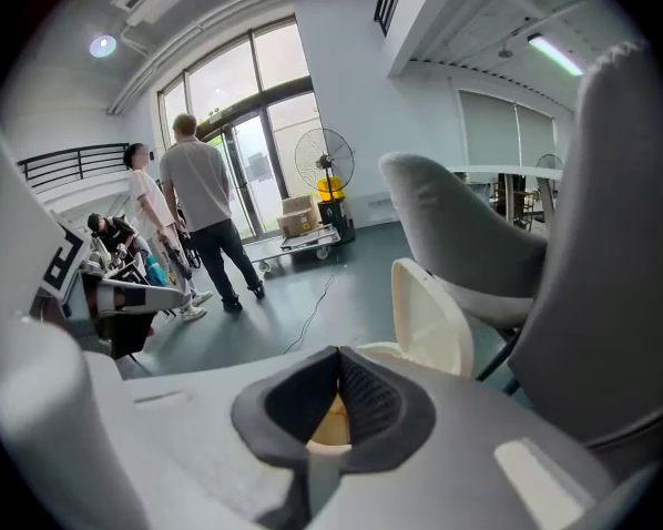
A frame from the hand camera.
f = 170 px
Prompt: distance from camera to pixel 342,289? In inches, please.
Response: 50.5 in

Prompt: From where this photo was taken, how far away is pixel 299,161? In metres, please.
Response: 2.632 m

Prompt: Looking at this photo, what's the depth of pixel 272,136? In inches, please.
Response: 98.2 in

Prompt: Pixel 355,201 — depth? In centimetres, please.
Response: 256.3 cm

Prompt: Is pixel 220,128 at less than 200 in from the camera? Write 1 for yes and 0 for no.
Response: 1

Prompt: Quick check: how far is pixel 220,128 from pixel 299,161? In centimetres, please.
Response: 183.6 cm

